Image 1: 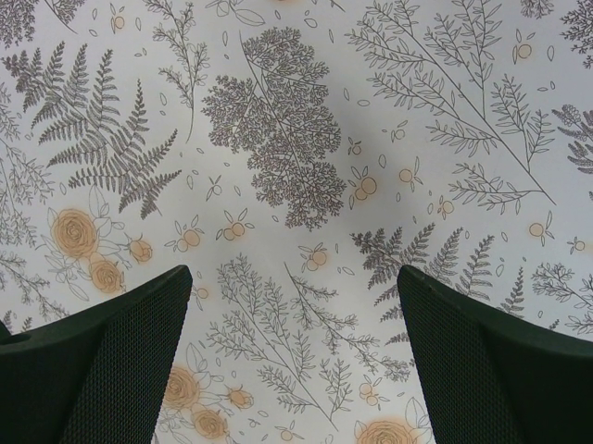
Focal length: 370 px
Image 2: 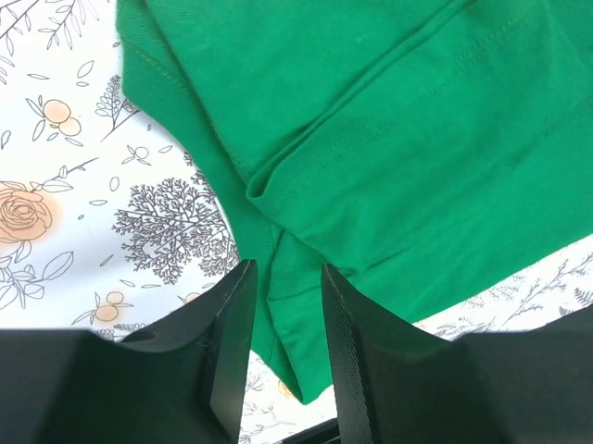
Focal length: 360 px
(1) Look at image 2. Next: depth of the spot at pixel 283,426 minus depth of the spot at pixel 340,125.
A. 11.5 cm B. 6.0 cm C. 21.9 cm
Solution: A. 11.5 cm
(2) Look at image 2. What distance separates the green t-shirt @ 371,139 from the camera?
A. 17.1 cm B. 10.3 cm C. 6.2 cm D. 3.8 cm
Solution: A. 17.1 cm
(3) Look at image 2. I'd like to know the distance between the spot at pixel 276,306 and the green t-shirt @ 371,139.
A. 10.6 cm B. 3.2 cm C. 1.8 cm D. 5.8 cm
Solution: A. 10.6 cm
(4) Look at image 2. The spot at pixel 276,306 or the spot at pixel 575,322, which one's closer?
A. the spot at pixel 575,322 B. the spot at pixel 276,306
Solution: B. the spot at pixel 276,306
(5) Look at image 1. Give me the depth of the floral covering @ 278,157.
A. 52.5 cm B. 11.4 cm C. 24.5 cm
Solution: C. 24.5 cm
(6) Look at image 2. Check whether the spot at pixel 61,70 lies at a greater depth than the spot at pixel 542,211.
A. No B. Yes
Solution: A. No
